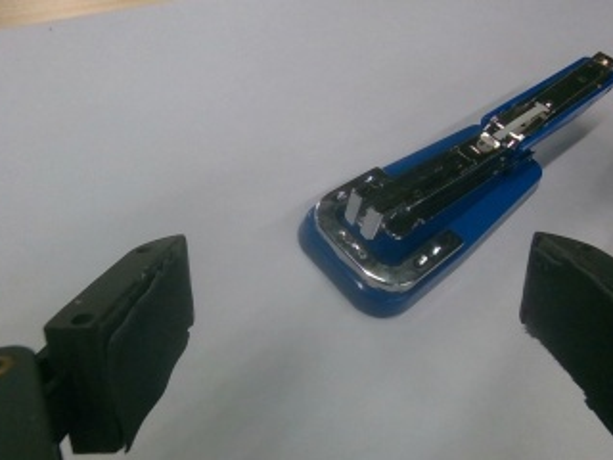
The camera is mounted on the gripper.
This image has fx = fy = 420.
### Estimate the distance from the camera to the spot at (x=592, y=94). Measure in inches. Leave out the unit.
8.8

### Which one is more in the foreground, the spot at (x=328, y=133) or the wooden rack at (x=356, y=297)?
Not in this picture.

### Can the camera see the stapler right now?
Yes.

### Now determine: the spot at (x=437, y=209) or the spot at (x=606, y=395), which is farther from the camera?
spot at (x=437, y=209)

